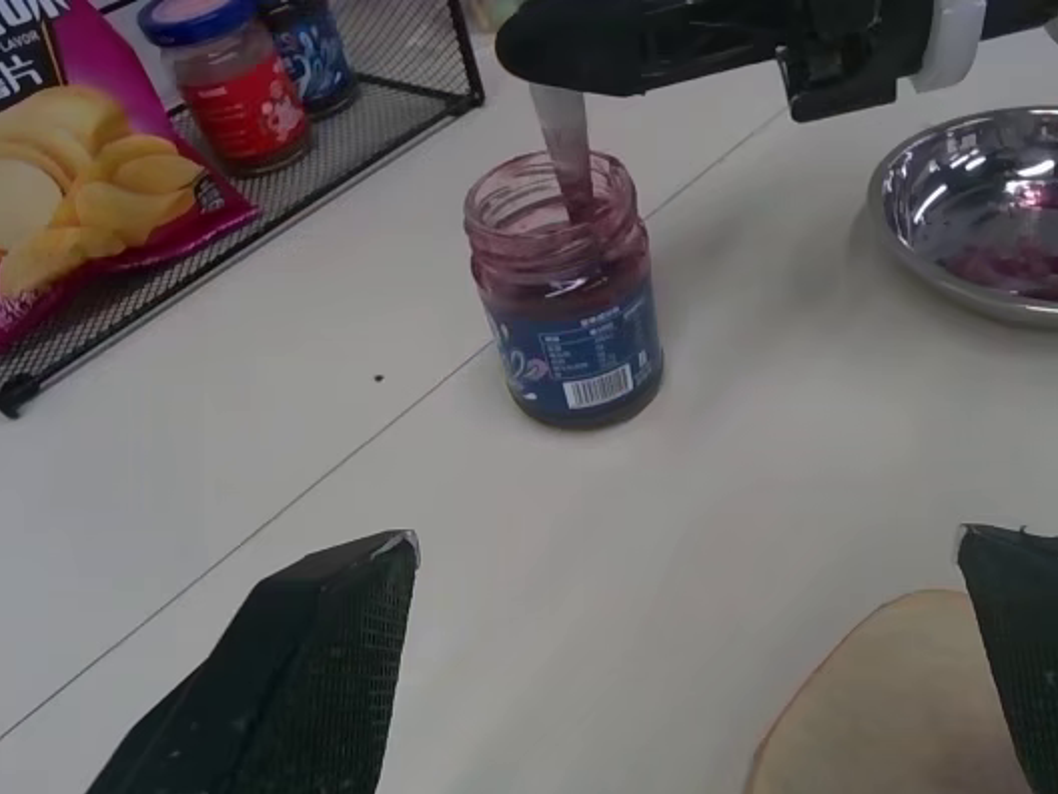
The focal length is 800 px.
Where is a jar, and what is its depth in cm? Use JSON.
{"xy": [566, 285], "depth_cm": 23.8}
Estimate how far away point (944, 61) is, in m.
0.19
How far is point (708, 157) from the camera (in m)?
0.39
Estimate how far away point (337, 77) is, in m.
0.47
